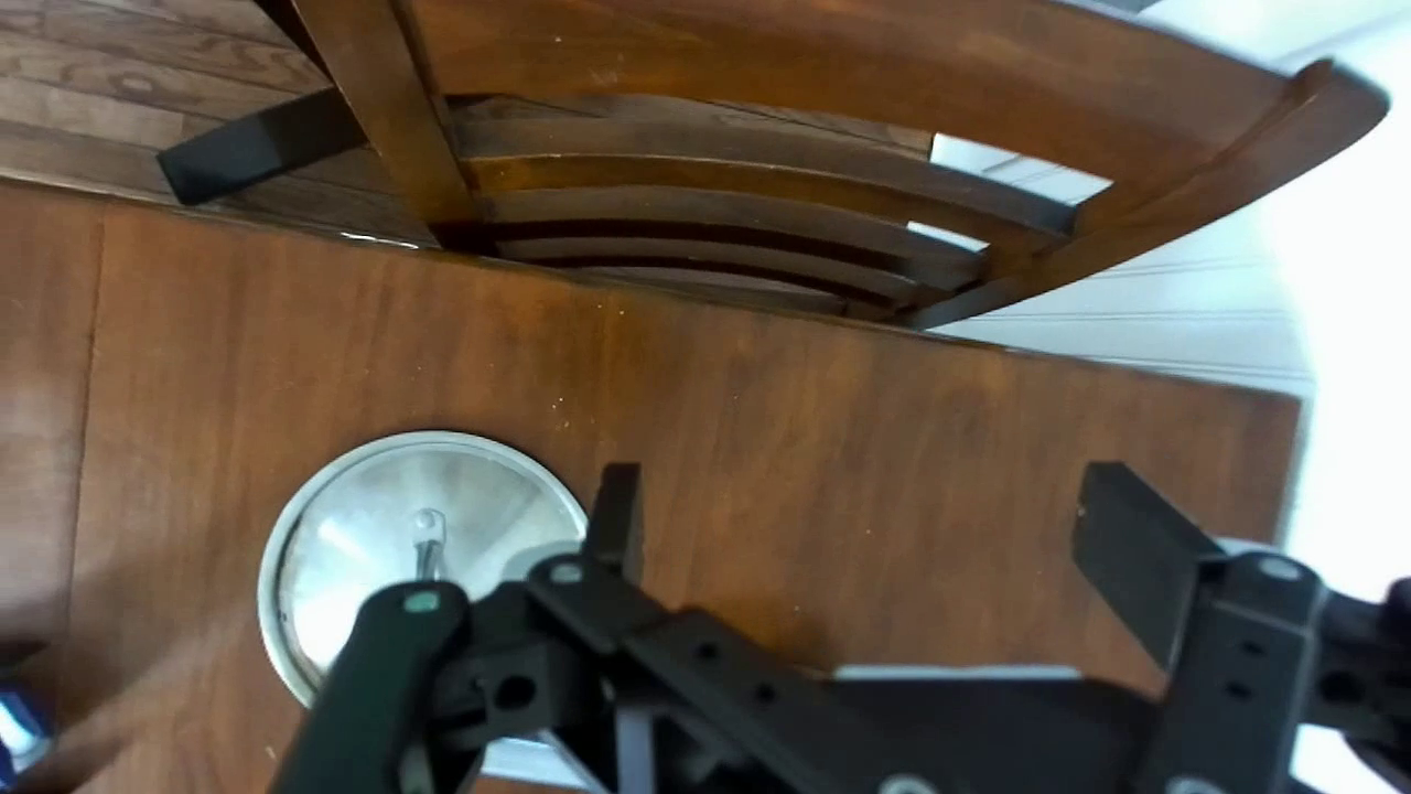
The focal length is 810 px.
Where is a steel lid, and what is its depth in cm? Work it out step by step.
Position in the image: (438, 505)
Opposite edges: (259, 618), (533, 459)
Span in the image = sqrt((533 - 259)**2 + (618 - 459)**2) = 317 px
Actual span ~ 17.7 cm
Depth = focal length * actual span / span in the image = 810 * 17.7 / 317 = 45.2 cm
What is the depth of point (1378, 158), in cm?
56.2
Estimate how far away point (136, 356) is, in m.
0.440
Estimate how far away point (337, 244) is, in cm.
45.1
